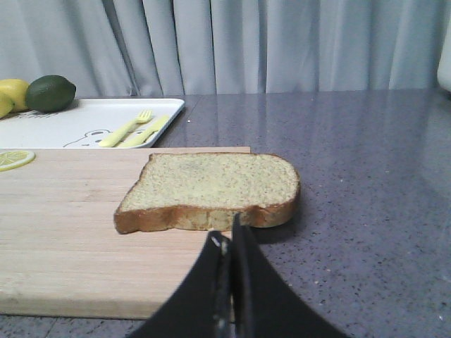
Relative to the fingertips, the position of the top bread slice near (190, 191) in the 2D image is higher.
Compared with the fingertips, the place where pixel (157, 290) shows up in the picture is lower.
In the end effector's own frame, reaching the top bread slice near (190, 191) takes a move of 3.1 cm to the left, 5.2 cm down and 15.8 cm forward.
